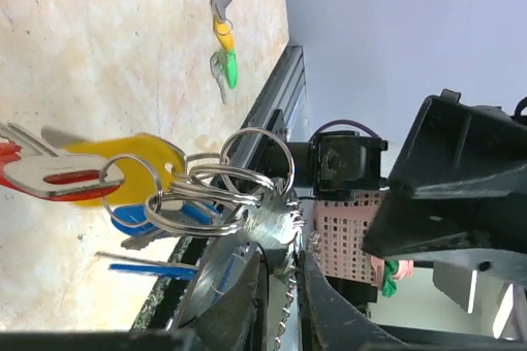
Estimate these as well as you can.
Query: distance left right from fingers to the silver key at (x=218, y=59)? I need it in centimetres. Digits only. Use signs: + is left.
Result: 6.6
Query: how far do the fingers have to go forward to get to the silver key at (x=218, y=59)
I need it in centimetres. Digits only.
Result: 28.5
